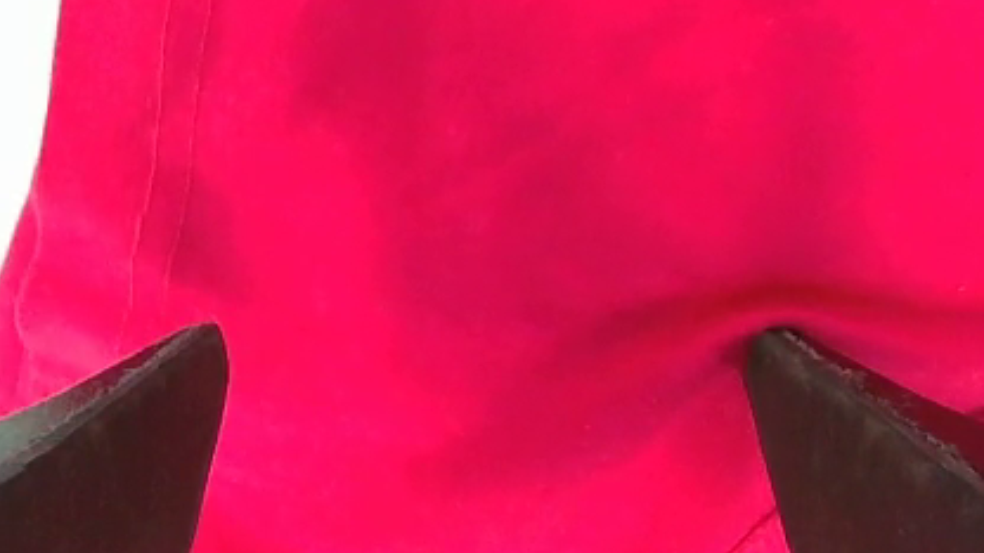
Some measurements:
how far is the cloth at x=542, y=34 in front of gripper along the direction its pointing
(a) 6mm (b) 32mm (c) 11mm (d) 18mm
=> b
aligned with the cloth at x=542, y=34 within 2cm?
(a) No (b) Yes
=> a
